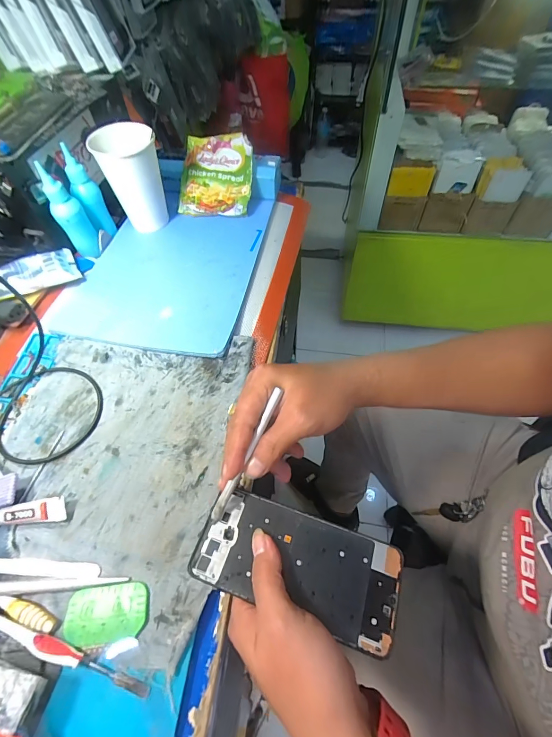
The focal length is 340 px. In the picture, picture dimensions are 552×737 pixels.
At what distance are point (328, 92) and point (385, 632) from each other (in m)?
2.728

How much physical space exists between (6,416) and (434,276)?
47.93 inches

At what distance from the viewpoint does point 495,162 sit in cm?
92.0

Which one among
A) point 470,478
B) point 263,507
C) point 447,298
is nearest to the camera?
point 263,507

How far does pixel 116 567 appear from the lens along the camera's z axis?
266mm

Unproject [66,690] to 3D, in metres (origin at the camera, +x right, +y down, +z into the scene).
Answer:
(-0.141, 0.216, 0.228)

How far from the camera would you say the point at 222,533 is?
10.90 inches

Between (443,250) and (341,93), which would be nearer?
(443,250)

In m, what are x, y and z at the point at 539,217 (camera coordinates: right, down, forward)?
(0.735, -0.421, 0.950)

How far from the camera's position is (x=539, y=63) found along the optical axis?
0.877 m

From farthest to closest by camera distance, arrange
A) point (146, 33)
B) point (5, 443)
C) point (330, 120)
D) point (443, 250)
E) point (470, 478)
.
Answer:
1. point (330, 120)
2. point (443, 250)
3. point (146, 33)
4. point (470, 478)
5. point (5, 443)

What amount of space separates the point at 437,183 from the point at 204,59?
28.33 inches

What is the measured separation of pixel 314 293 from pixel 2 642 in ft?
4.541

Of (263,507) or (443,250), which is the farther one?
(443,250)

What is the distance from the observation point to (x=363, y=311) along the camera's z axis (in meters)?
1.338

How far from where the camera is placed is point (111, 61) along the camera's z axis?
0.472 m

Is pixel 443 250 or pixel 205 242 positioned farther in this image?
pixel 443 250

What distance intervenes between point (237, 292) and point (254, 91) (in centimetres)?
128.5

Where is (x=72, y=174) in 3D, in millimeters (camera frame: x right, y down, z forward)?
(-248, -236, 414)

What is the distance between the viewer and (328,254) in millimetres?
1656

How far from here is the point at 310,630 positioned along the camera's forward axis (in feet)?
0.706

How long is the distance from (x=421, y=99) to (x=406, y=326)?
2.388ft

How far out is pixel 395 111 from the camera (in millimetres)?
803
